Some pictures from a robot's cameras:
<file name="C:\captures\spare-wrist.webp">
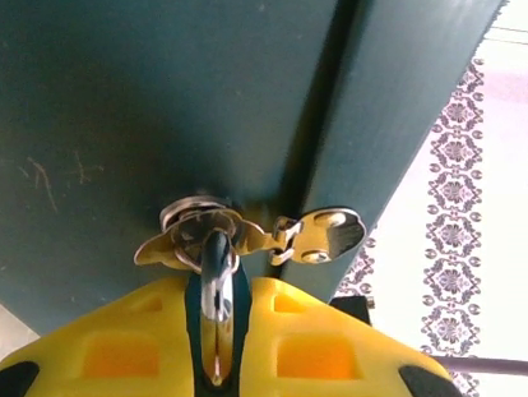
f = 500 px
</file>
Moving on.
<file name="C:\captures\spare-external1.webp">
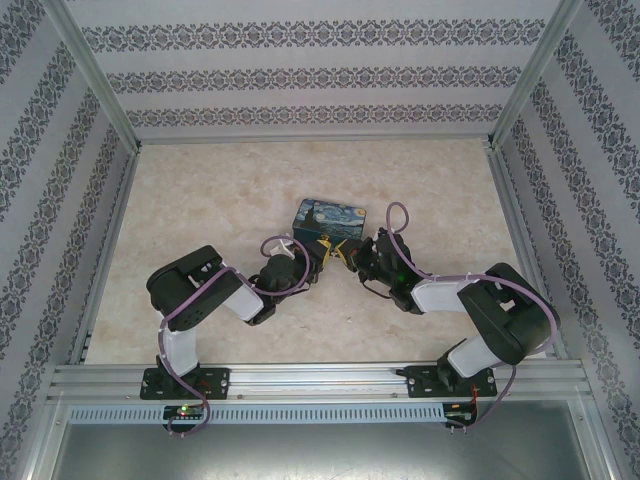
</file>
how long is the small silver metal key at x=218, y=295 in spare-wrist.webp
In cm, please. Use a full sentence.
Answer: At full length, the small silver metal key at x=218, y=295 in spare-wrist.webp measures close to 2.2 cm.
